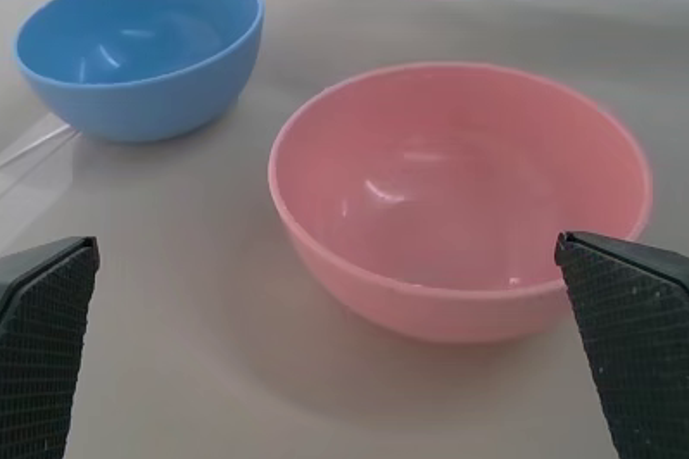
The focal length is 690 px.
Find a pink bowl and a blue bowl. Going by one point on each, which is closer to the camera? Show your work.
Pink bowl: at (461, 195), depth ~ 29.1 cm
Blue bowl: at (142, 47), depth ~ 41.3 cm
Compare the depths: 29.1 < 41.3
Closer to the camera: pink bowl
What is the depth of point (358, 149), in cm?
31.0
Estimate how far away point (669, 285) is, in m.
0.075
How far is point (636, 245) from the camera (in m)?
0.090
